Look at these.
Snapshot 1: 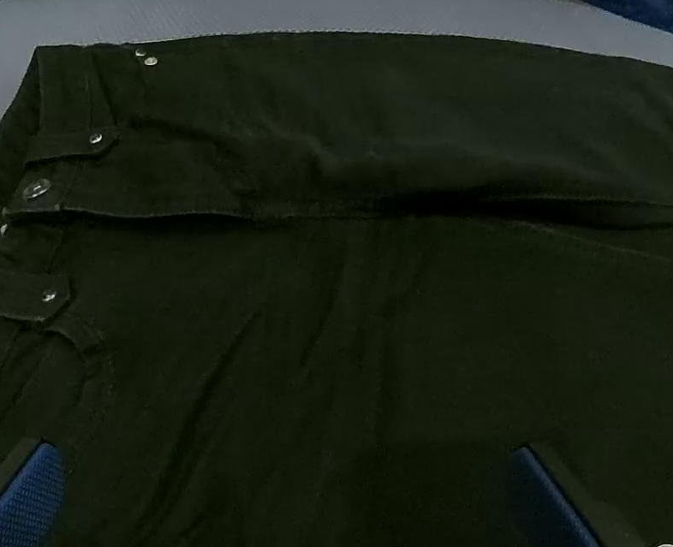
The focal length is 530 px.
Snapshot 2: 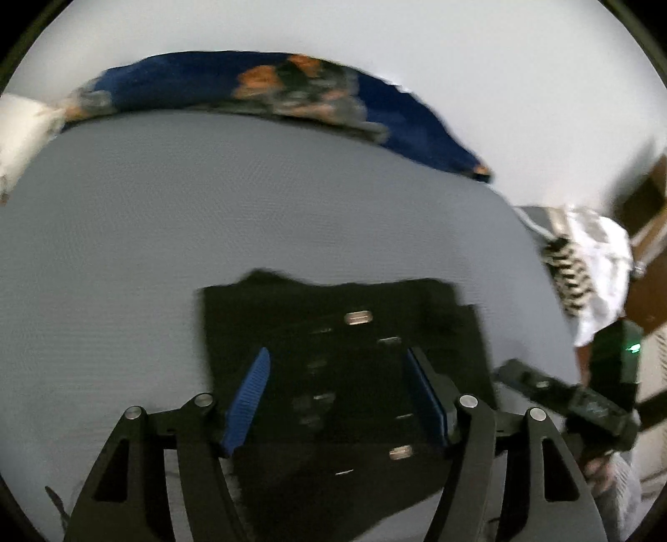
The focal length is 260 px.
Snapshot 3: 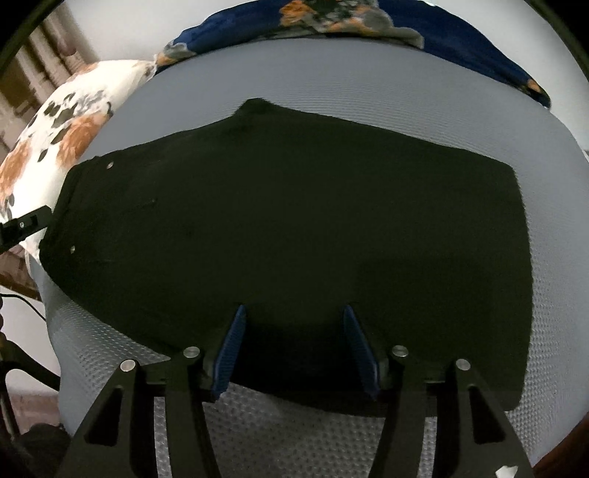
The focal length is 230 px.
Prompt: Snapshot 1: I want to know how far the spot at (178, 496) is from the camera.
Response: About 191mm.

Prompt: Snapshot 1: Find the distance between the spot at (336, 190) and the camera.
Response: About 286mm.

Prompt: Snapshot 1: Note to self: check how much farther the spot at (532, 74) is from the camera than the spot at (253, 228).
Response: About 106mm.

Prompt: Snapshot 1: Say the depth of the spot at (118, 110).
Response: About 325mm.

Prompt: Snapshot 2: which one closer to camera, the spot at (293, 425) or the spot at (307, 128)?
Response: The spot at (293, 425).

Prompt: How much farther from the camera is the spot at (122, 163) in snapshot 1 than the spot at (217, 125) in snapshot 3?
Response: 96mm.

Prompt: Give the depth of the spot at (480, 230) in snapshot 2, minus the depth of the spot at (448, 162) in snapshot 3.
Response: 301mm.

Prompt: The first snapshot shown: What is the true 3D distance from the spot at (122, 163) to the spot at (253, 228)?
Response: About 96mm.

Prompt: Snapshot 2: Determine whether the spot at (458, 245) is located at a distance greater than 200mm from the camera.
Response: Yes.

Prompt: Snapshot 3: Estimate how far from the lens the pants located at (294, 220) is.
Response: About 141mm.

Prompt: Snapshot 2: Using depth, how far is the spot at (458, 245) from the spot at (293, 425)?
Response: About 362mm.

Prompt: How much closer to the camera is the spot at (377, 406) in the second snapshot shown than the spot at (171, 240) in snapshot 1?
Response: 80mm.

